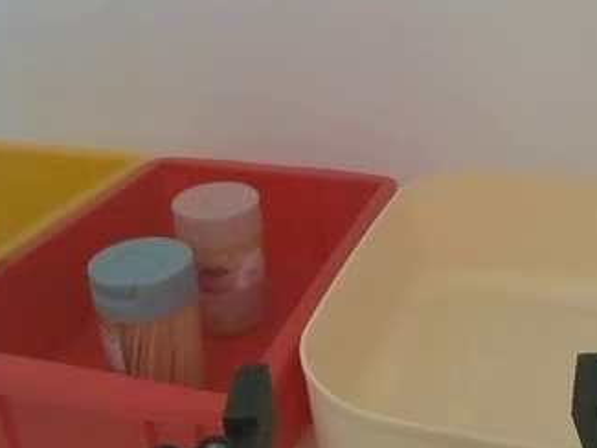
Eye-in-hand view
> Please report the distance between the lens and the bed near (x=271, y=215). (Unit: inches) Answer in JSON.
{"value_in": null}
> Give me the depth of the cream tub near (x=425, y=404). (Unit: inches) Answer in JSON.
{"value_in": 14.9}
